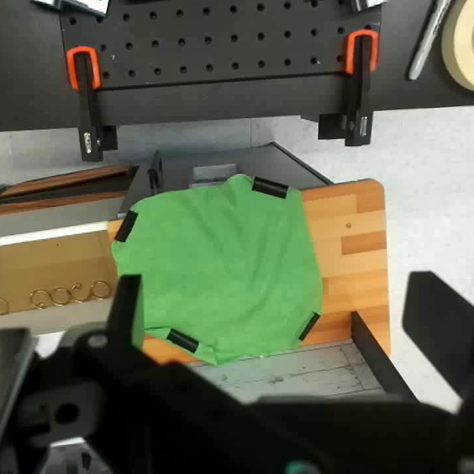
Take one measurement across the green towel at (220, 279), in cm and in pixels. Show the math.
True size ≈ 27.5 cm
Opposite edges: (198, 188), (239, 357)
Size in the image = sqrt((239 - 198)^2 + (357 - 188)^2) = 174 px
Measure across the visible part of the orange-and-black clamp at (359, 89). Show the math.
True size ≈ 11.4 cm
Opposite edges: (357, 145), (363, 29)
Size in the image = sqrt((363 - 357)^2 + (145 - 29)^2) = 116 px
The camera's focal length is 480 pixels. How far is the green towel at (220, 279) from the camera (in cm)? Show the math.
Distance from the camera = focal length * true size / size in the image = 480 * 27.5 / 174 = 75.9 cm
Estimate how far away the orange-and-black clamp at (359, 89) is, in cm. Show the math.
Distance from the camera = focal length * true size / size in the image = 480 * 11.4 / 116 = 47.2 cm
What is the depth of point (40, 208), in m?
0.979
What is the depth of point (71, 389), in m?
0.110
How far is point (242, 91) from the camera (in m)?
0.506
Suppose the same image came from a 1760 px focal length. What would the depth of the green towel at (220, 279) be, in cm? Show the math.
Distance from the camera = focal length * true size / size in the image = 1760 * 27.5 / 174 = 278.2 cm
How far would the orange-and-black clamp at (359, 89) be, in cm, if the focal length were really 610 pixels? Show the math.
Distance from the camera = focal length * true size / size in the image = 610 * 11.4 / 116 = 59.9 cm
